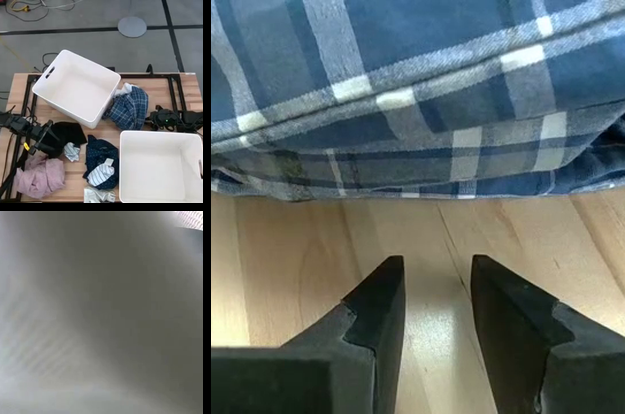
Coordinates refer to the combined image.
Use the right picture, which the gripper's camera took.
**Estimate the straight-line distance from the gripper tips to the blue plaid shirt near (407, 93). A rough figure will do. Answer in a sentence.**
The blue plaid shirt near (407, 93) sits 6 centimetres from the gripper's fingertips.

